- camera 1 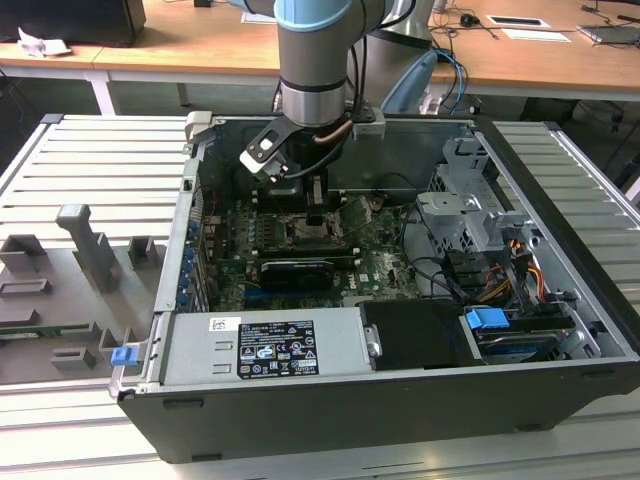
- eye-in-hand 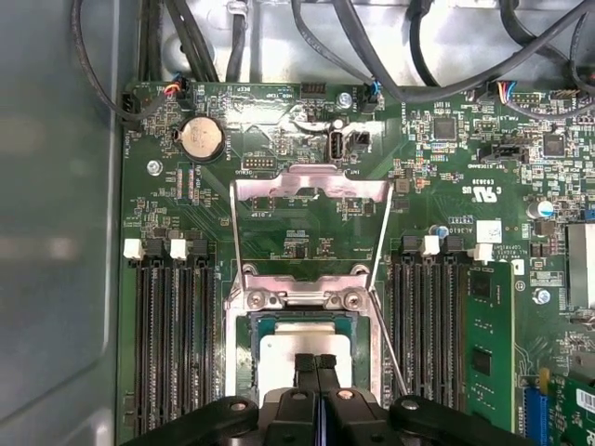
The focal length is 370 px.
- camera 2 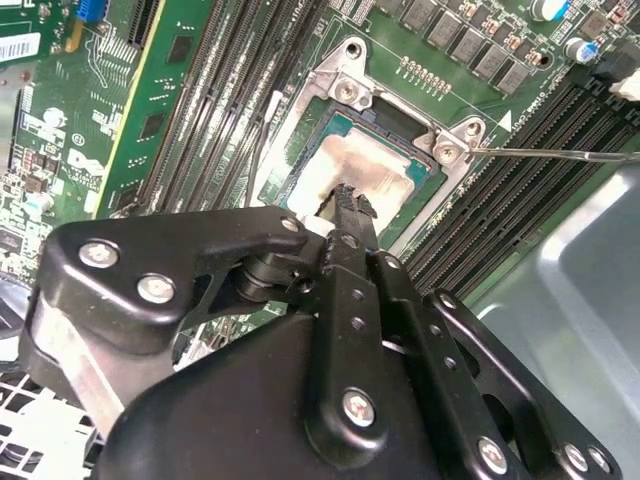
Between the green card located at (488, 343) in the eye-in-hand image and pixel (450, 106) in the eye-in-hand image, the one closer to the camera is the green card located at (488, 343) in the eye-in-hand image.
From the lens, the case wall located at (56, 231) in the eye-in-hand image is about 0.134 m away.
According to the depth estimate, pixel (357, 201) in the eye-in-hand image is 0.185 m from the camera.
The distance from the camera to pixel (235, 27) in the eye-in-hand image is 0.202 m.
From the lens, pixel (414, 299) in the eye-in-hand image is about 0.181 m away.
